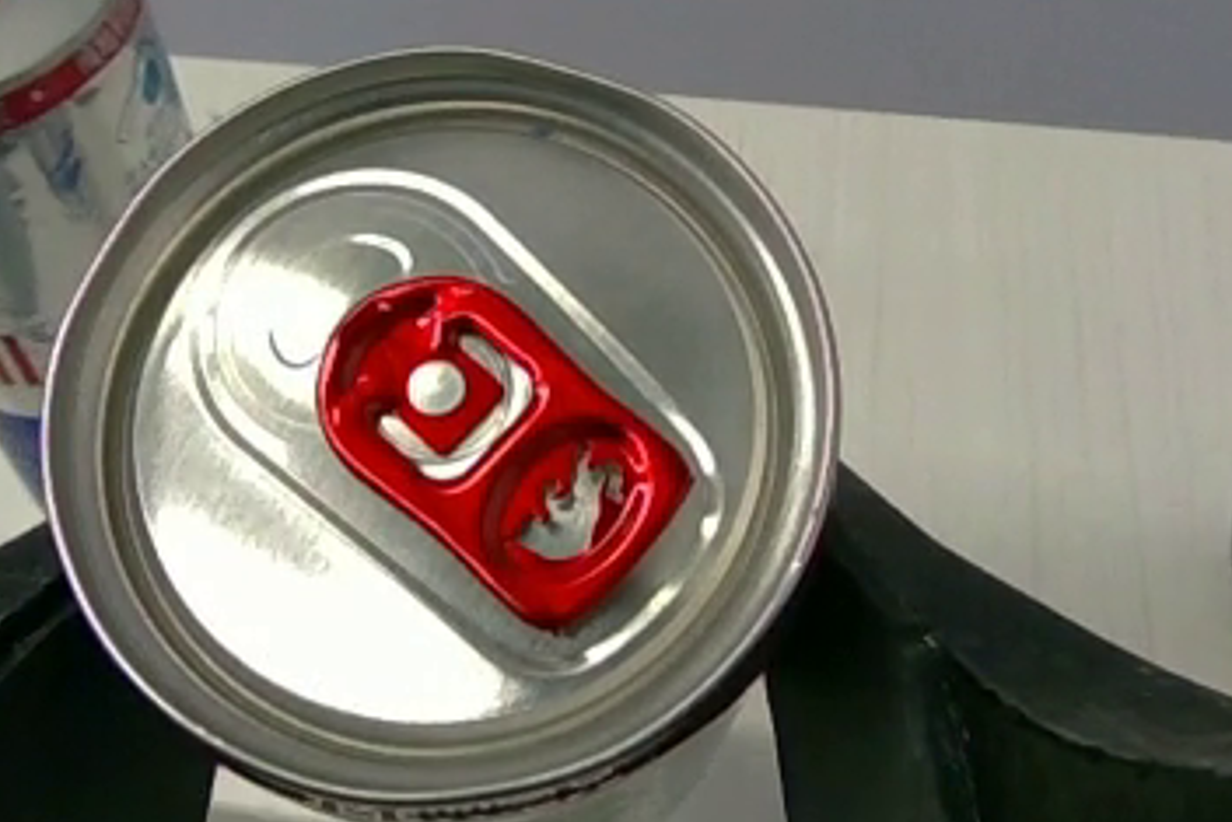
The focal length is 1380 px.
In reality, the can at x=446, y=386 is 5 cm wide.
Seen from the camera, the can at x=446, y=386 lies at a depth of 9 cm.
